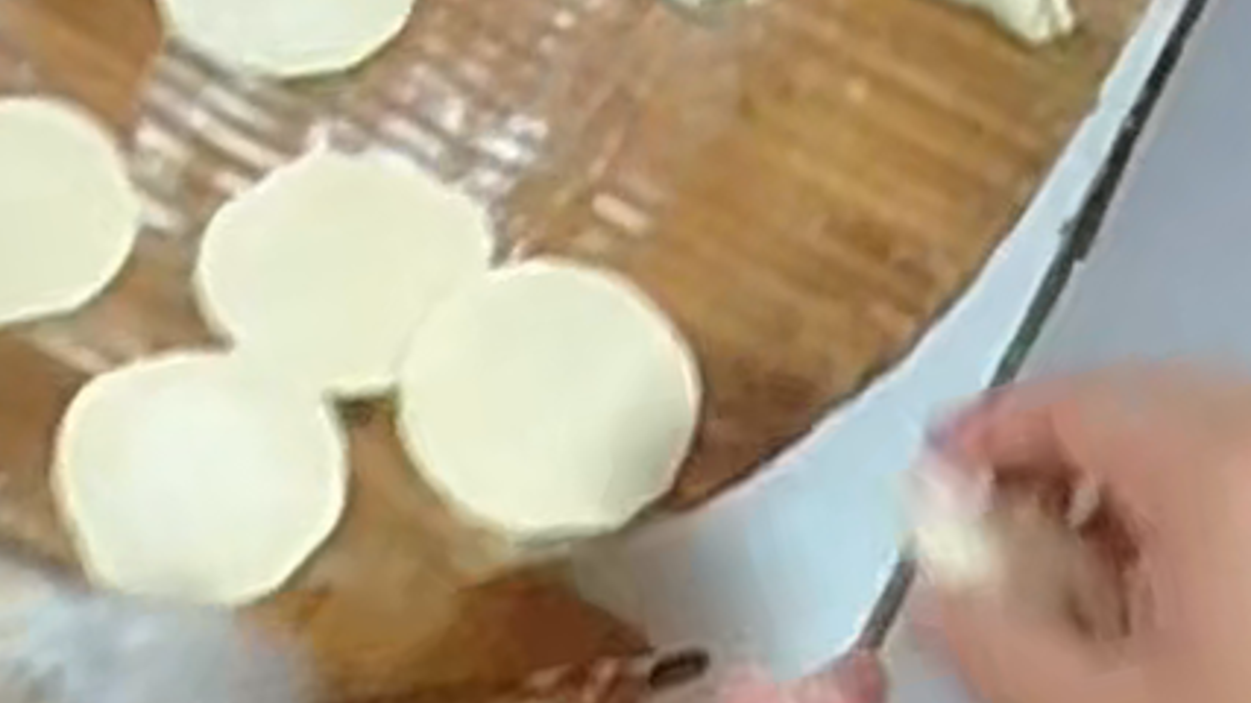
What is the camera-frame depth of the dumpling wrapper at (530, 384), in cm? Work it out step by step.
Opposite edges: (395, 401), (701, 401)
Real size across the line of sight: about 7.4 cm
Size in pixels = 701 - 395 = 306 px
Focal length: about 2270 px
Depth = focal length * real size / size in pixels = 2270 * 7.4 / 306 = 54.9 cm
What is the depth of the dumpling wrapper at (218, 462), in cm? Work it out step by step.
Opposite edges: (50, 473), (349, 473)
Real size across the line of sight: about 7.1 cm
Size in pixels = 349 - 50 = 299 px
Depth = focal length * real size / size in pixels = 2270 * 7.1 / 299 = 53.9 cm
